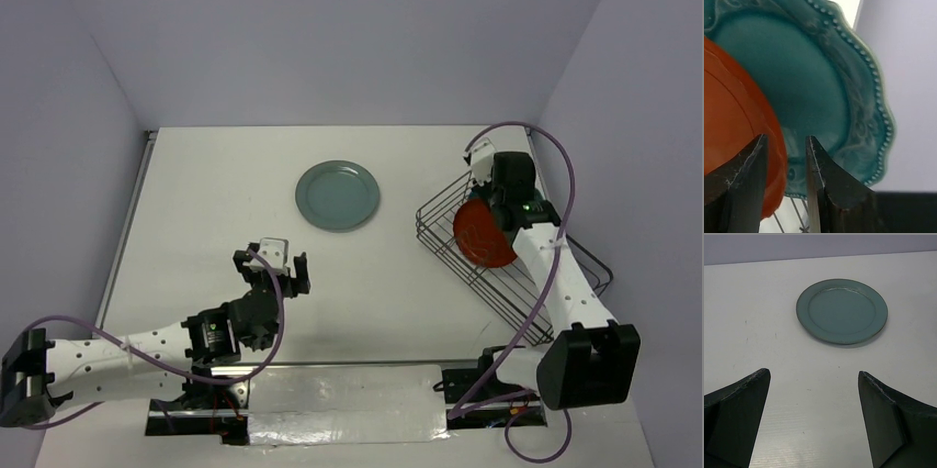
<question>distance from camera to the dark teal scalloped plate @ 813,68 in cm? Round it. Write numbers in words.</question>
<answer>twenty centimetres</answer>
<question>Is the surface at 819,129 farther from the camera than the surface at 730,68? Answer yes or no.</question>
<answer>yes</answer>
<question>need distance the surface at 913,213 to the dark teal scalloped plate @ 813,68
In cm, please. Round it. Write numbers in words.</question>
<answer>seventeen centimetres</answer>
<question>Estimate the distance from the camera to the surface at 810,82. In cm, please. Round it. Write numbers in words.</question>
<answer>twenty-one centimetres</answer>
<question>Where along the depth axis is the surface at 926,230, counting from the camera in cm? Round it. Write numbers in words.</question>
<answer>three centimetres</answer>
<question>Which is closer: the surface at 721,176, the surface at 904,161?</question>
<answer>the surface at 721,176</answer>
<question>What is the depth value of the surface at 913,213 in cm? Round it. Write numbers in words.</question>
<answer>three centimetres</answer>
